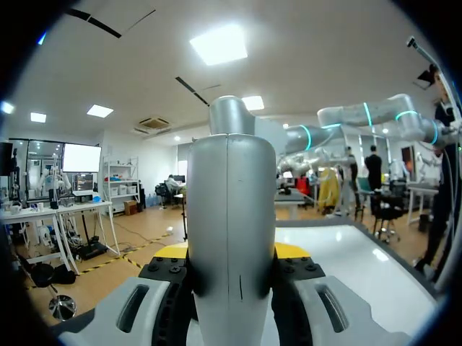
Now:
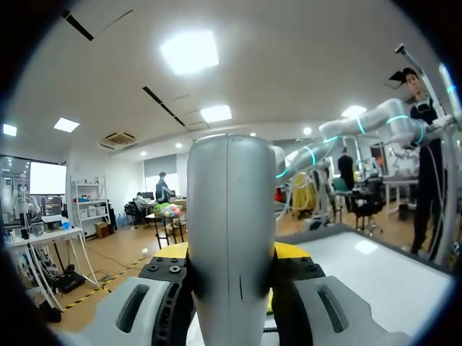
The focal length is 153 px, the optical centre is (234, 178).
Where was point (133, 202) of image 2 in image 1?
[164, 183]
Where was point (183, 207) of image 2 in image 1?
hidden
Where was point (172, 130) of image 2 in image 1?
[206, 117]
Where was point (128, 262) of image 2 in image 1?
[152, 237]
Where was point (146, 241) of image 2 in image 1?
[172, 220]
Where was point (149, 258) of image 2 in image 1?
[171, 236]
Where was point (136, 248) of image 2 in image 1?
[161, 225]
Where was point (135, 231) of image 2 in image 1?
[163, 211]
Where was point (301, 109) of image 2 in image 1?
[332, 104]
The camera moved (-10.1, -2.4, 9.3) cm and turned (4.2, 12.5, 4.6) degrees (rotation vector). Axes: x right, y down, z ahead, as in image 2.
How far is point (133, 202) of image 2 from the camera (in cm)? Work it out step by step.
Match in image 1: (164, 183)
Lens distortion: too large to triangulate
Estimated depth ≈ 420.5 cm
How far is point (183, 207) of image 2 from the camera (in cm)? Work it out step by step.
Match in image 1: hidden, so can't triangulate
Estimated depth ≈ 240.7 cm
